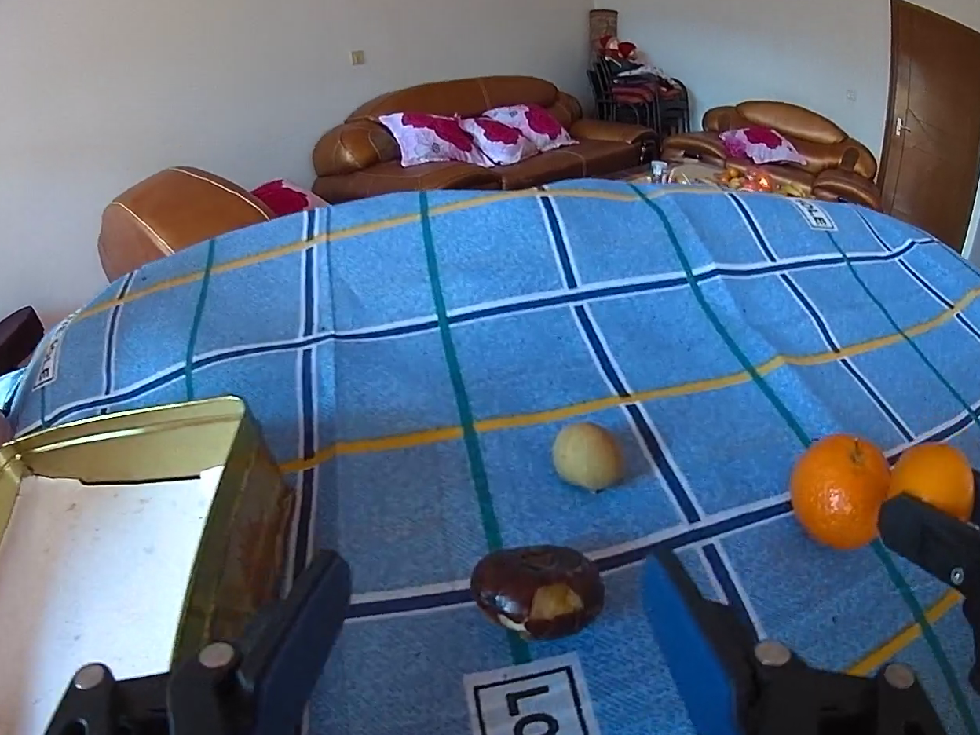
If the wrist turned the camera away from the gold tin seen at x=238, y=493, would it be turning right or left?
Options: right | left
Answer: right
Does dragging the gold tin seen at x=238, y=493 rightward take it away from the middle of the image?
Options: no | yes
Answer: no
